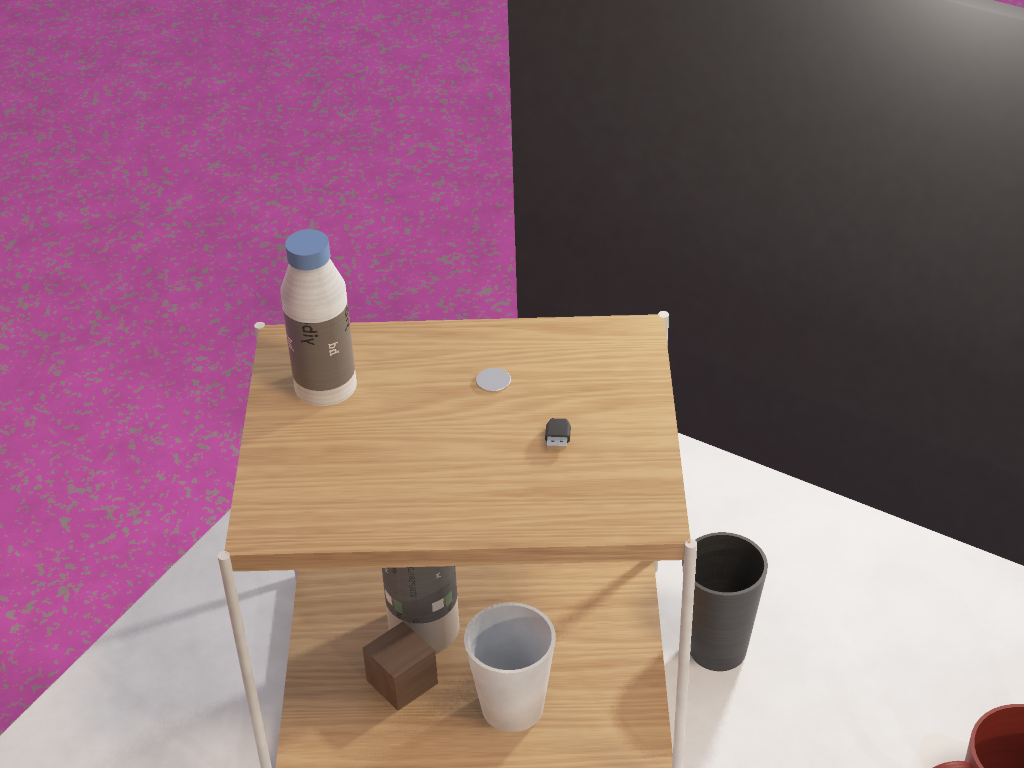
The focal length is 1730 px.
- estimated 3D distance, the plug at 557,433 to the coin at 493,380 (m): 0.08
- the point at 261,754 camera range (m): 1.30
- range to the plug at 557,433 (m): 1.23
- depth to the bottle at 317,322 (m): 1.22
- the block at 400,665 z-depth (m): 1.38
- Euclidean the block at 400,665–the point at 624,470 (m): 0.29
